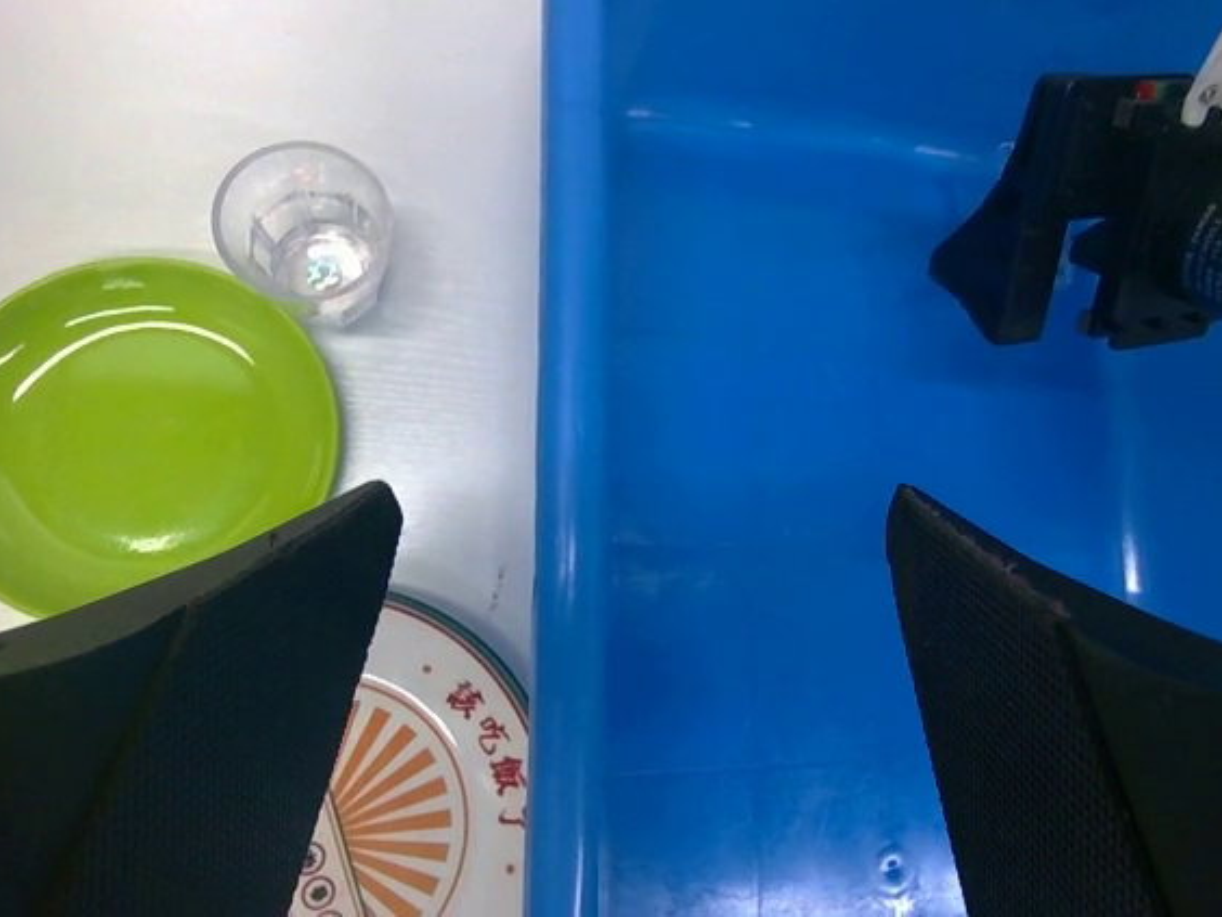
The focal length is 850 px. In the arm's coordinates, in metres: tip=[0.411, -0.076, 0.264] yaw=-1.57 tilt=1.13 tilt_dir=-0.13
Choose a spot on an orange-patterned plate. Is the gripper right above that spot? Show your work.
Orange-patterned plate: pixel (423, 818)
Going straight down, the gripper lands at: (553, 539)
Offset right in the image ≈ -0.030 m
Offset up in the image ≈ -0.107 m
Image right, in the arm's axes = (cos(yaw), sin(yaw)) = (cos(-1.57), sin(-1.57)) = (0.001, -1.000)
Image up, in the arm's axes = (-sin(yaw), cos(yaw)) = (1.000, 0.001)
Move = offset right × image right + offset up × image up = -0.030 × (0.001, -1.000) + (-0.107) × (1.000, 0.001) = (-0.107, 0.030) m
New position = tip + move = (0.411, -0.076) + (-0.107, 0.030) = (0.304, -0.046) m
Length of the move = √((-0.107)² + 0.030²) = 0.111 m
Lined up (within 0.02 m)? 0.111 ≥ 0.02, so no
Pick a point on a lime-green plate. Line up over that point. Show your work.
Lime-green plate: pixel (159, 412)
Going straight down, the gripper lands at: (553, 539)
Offset right in the image ≈ -0.149 m
Offset up in the image ≈ 0.058 m
Image right, in the arm's axes = (cos(yaw), sin(yaw)) = (cos(-1.57), sin(-1.57)) = (0.001, -1.000)
Image up, in the arm's axes = (-sin(yaw), cos(yaw)) = (1.000, 0.001)
Move = offset right × image right + offset up × image up = -0.149 × (0.001, -1.000) + 0.058 × (1.000, 0.001) = (0.058, 0.149) m
New position = tip + move = (0.411, -0.076) + (0.058, 0.149) = (0.469, 0.073) m
Length of the move = √(0.058² + 0.149²) = 0.160 m
Lined up to begin with (within 0.02 m)? 0.160 ≥ 0.02, so no
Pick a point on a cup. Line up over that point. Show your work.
Cup: pixel (304, 213)
Going straight down, the gripper lands at: (553, 539)
Offset right in the image ≈ -0.097 m
Offset up in the image ≈ 0.144 m
Image right, in the arm's axes = (cos(yaw), sin(yaw)) = (cos(-1.57), sin(-1.57)) = (0.001, -1.000)
Image up, in the arm's axes = (-sin(yaw), cos(yaw)) = (1.000, 0.001)
Move = offset right × image right + offset up × image up = -0.097 × (0.001, -1.000) + 0.144 × (1.000, 0.001) = (0.144, 0.097) m
New position = tip + move = (0.411, -0.076) + (0.144, 0.097) = (0.555, 0.021) m
Length of the move = √(0.144² + 0.097²) = 0.174 m
Lined up to begin with (within 0.02 m)? 0.174 ≥ 0.02, so no
